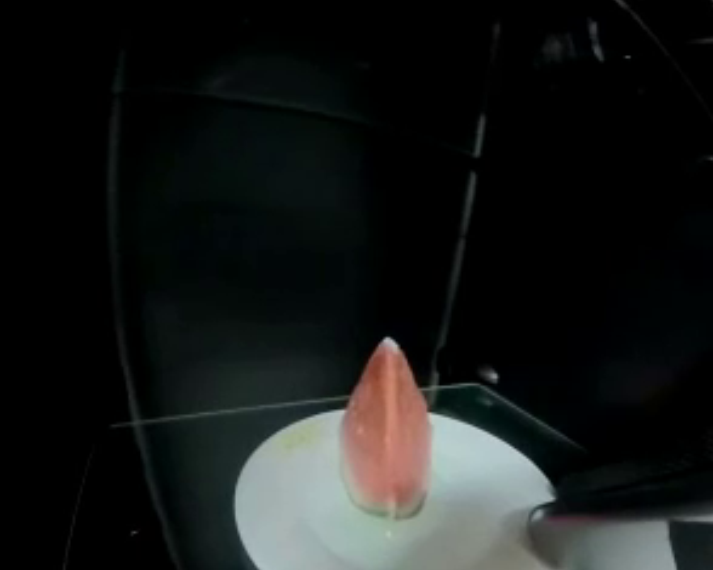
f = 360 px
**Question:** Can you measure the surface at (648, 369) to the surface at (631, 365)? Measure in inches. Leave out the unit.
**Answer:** 0.5

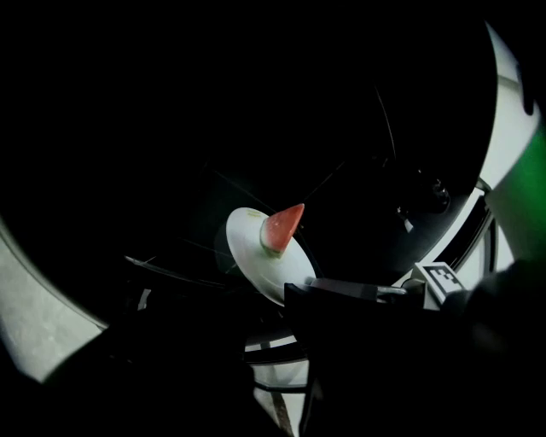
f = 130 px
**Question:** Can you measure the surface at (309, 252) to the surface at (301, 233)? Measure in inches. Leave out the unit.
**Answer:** 2.4

